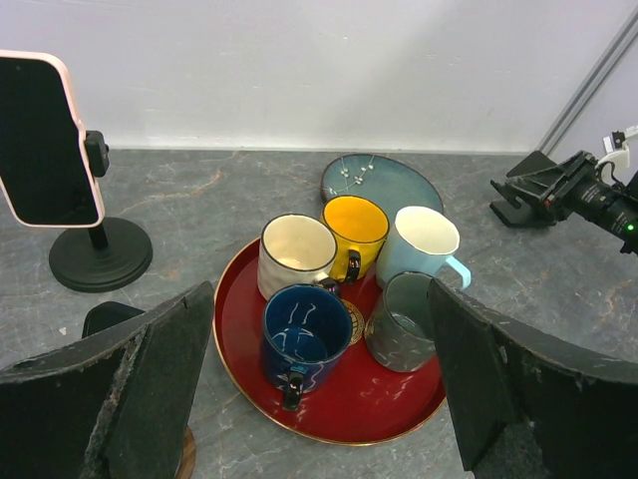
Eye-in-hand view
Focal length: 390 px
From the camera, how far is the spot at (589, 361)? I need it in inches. about 2.8 inches
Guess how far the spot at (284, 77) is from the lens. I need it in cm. about 65.3 centimeters
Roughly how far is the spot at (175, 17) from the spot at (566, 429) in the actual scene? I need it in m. about 0.642 meters
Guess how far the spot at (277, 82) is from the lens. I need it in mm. about 655 millimeters
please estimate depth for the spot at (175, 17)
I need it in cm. about 54.3 centimeters
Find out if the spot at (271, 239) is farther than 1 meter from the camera no
